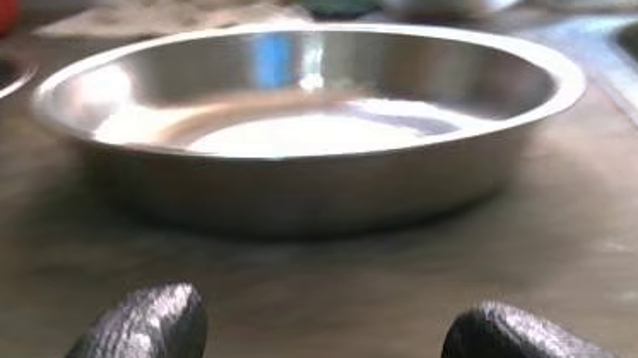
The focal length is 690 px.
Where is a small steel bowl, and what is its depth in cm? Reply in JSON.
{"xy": [305, 131], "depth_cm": 28.8}
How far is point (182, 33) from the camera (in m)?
0.54
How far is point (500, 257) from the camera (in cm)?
19.1
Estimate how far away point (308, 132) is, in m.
0.29
